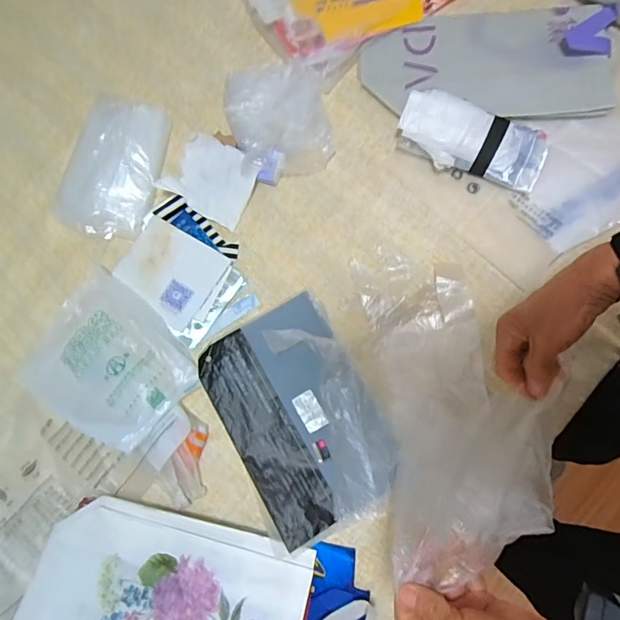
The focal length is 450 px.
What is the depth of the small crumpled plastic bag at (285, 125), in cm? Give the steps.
Opposite edges: (278, 63), (279, 175)
Actual size ~ 17.0 cm
Size in pixels = sqrt((279 - 278)**2 + (175 - 63)**2) = 112 px
Distance = focal length * actual size / size in pixels = 450 * 17.0 / 112 = 68.3 cm
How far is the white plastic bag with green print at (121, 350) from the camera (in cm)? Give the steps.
Opposite edges: (65, 301), (175, 405)
Actual size ~ 20.0 cm
Size in pixels = sqrt((175 - 65)**2 + (405 - 301)**2) = 151 px
Distance = focal length * actual size / size in pixels = 450 * 20.0 / 151 = 59.6 cm
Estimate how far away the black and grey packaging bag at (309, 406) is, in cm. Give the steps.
Opposite edges: (243, 325), (353, 515)
Actual size ~ 28.6 cm
Size in pixels = sqrt((353 - 243)**2 + (515 - 325)**2) = 220 px
Distance = focal length * actual size / size in pixels = 450 * 28.6 / 220 = 58.5 cm
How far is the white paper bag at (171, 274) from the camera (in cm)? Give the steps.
Opposite edges: (130, 247), (207, 299)
Actual size ~ 13.1 cm
Size in pixels = sqrt((207 - 130)**2 + (299 - 247)**2) = 93 px
Distance = focal length * actual size / size in pixels = 450 * 13.1 / 93 = 63.4 cm
